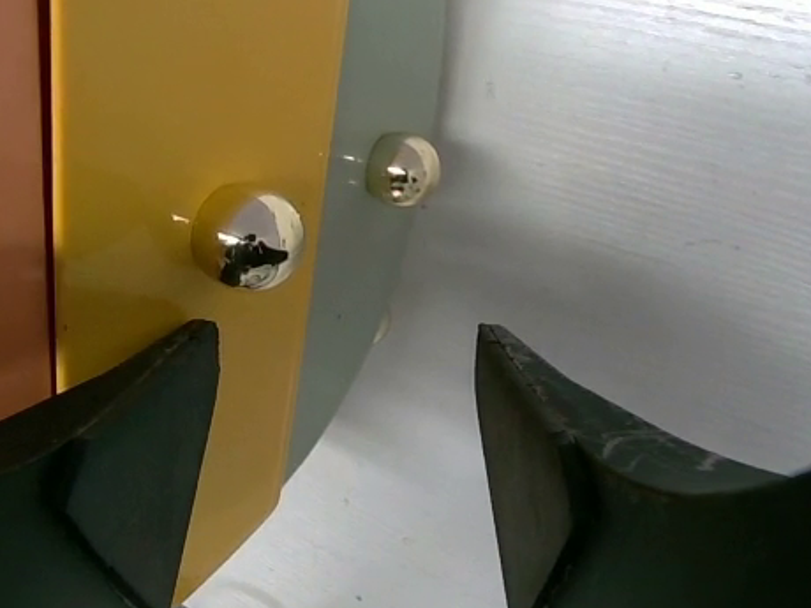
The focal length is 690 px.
measured fingertip distance to the round brass knob seen at (x=245, y=228) (m): 0.03
